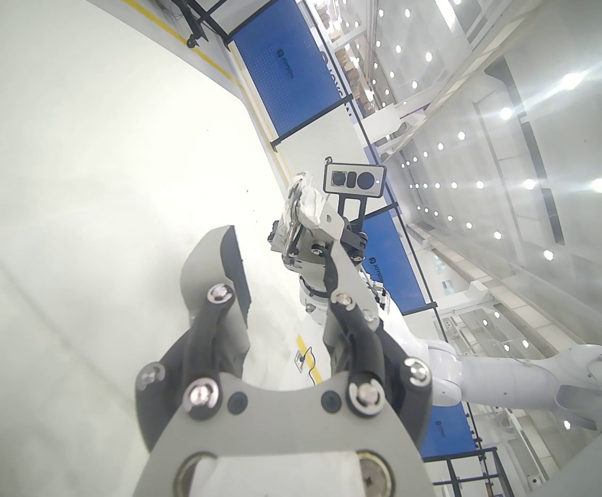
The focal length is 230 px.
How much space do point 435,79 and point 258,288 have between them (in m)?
8.006

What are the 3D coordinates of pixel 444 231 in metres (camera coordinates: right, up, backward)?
(4.974, 0.539, -7.226)

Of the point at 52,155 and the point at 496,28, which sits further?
the point at 496,28

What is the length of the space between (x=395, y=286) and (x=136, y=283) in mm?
3140

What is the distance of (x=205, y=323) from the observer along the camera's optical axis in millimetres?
80

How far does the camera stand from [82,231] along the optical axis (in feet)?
0.585

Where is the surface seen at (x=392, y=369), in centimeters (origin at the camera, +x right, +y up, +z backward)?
(3.4, -4.1, -7.5)

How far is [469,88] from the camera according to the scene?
17.380 ft

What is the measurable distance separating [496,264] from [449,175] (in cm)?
281.4

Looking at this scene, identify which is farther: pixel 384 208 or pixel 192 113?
pixel 384 208

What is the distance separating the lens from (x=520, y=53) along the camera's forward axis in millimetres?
3931

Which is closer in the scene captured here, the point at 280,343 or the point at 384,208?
the point at 280,343

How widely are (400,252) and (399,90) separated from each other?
637.2 cm

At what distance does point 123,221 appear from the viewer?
212mm

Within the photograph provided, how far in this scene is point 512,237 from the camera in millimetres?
5317

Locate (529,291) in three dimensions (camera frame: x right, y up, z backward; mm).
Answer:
(5874, -1071, -5164)

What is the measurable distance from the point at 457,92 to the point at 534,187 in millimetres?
3086

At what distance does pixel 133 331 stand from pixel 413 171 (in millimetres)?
8746

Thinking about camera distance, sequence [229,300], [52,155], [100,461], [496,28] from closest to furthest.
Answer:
[229,300] → [100,461] → [52,155] → [496,28]

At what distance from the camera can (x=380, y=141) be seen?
6847mm

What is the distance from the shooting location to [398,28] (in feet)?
18.569

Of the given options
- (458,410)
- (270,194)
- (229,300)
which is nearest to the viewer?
(229,300)

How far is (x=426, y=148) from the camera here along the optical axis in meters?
6.893
